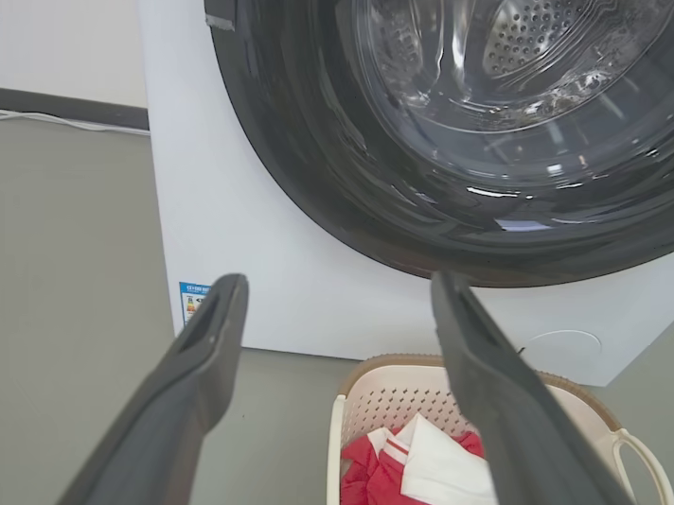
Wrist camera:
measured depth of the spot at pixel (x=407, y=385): 49 cm
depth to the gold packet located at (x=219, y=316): Not in the image
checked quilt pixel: No checked quilt in this image
